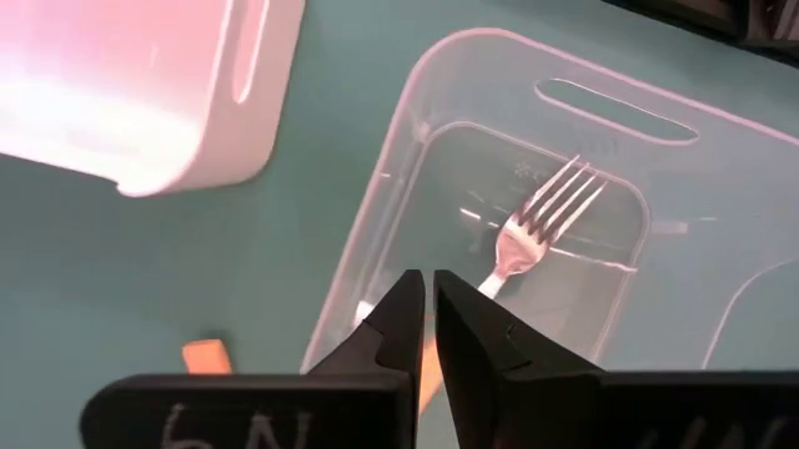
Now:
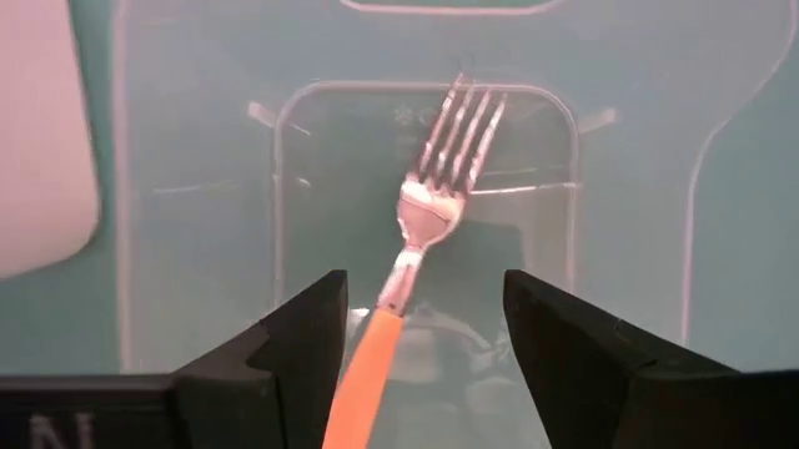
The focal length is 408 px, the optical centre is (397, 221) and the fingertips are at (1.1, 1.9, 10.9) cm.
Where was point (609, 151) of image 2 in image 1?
[669, 254]
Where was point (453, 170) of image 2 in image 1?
[546, 224]
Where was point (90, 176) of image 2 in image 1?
[277, 122]
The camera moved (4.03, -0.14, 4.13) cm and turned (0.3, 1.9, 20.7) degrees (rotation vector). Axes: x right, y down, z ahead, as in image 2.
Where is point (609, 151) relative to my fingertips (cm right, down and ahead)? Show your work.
Same point in image 1: (669, 254)
Lens distortion: small
Corrected for the turn = (669, 254) rotated by (-0.3, -1.9, -20.7) degrees = (645, 162)
Disparity in x = 645 - 609 = 36 px
Pixels from centre = 645 - 397 = 248 px
Depth = (focal length * move right - pixels from centre * move ahead) / disparity = (408 * 4.03 - 248 * 4.13) / 36 = (1644.24 - 1024.24) / 36 = 620 / 36 = 17.2 cm
Right of the camera = (x - centre x) * depth / focal length = (609 - 397) * 17.2 / 408 = 8.9 cm
Down from the camera = (y - centre y) * depth / focal length = (151 - 221) * 17.2 / 408 = -3.0 cm
From the fingertips = (right, down, depth) - fingertips = (8.9, -3.0, 17.2) - (1.1, 1.9, 10.9) = (7.8, -4.9, 6.3) cm
Between the fingers? no
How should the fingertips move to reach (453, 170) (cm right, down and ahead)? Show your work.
Same point in image 1: (546, 224)
Lens distortion: small
Corrected for the turn = (546, 224) rotated by (-0.3, -1.9, -20.7) degrees = (523, 176)
Disparity in x = 523 - 453 = 70 px
Pixels from centre = 523 - 397 = 126 px
Depth = (focal length * move right - pixels from centre * move ahead) / disparity = (408 * 4.03 - 126 * 4.13) / 70 = (1644.24 - 520.38) / 70 = 1123.86 / 70 = 16.1 cm
Right of the camera = (x - centre x) * depth / focal length = (453 - 397) * 16.1 / 408 = 2.2 cm
Down from the camera = (y - centre y) * depth / focal length = (170 - 221) * 16.1 / 408 = -2.0 cm
From the fingertips = (right, down, depth) - fingertips = (2.2, -2.0, 16.1) - (1.1, 1.9, 10.9) = (1.1, -3.9, 5.2) cm
Between the fingers? no
